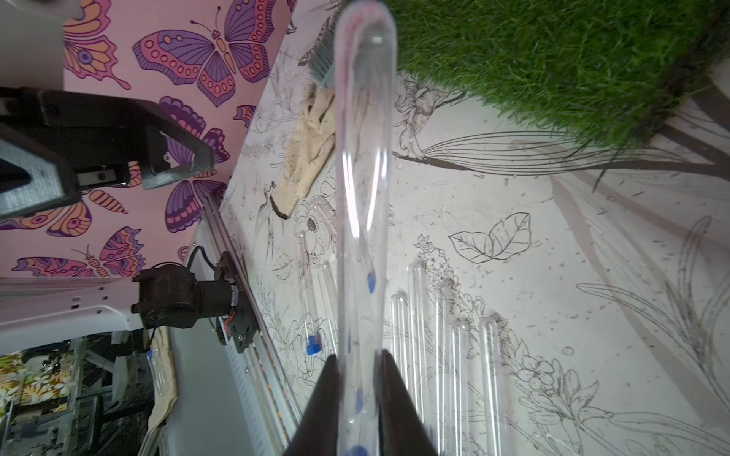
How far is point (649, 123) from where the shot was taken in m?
0.15

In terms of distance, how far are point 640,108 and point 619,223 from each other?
0.07 metres

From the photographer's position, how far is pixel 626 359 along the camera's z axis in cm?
15.8

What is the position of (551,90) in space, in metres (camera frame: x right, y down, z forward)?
(0.134, -0.086, 0.179)

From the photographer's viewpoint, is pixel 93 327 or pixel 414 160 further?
pixel 93 327

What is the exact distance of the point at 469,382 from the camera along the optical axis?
21.4 cm

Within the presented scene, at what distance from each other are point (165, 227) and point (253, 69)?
443 millimetres

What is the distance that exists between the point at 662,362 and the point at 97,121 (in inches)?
15.76

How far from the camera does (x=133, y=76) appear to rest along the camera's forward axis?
0.50m

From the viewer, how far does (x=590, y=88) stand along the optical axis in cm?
16.3

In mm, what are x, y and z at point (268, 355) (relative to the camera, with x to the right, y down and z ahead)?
(-146, 200, 415)

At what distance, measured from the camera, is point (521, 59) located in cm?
19.1

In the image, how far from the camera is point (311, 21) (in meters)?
0.46

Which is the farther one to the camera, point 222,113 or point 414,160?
point 222,113

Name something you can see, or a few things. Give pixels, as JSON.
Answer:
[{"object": "clear test tube", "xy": [363, 158]}]

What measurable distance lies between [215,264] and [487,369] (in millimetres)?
591

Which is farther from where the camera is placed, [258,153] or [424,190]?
[258,153]

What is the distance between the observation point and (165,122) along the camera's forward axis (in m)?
0.20
